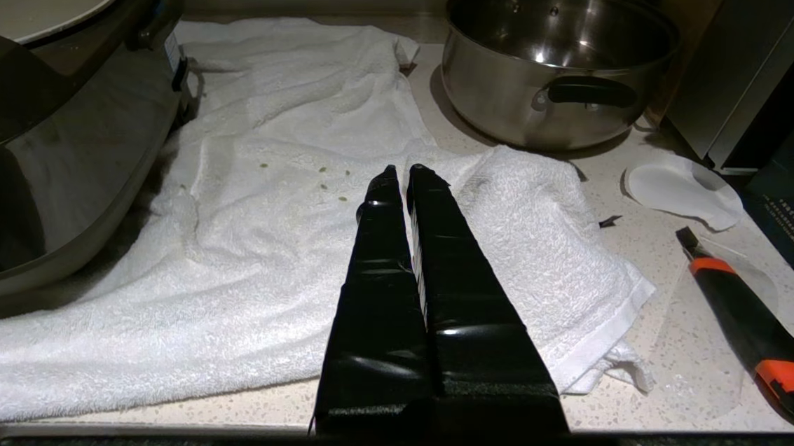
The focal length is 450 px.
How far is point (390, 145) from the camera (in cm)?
49.1
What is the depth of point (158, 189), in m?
0.43
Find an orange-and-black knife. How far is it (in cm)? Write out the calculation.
Pixel: (773, 355)
Edges: (731, 346), (770, 311)
Size in pixels = √((770 − 731)² + (346 − 311)²) = 52 px
True size ≈ 3.8 cm
Distance = focal length × true size ÷ size in pixels = 450 × 3.8 ÷ 52 = 32.9 cm
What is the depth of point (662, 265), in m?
0.40
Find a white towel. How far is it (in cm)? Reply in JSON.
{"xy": [196, 320], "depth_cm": 33.3}
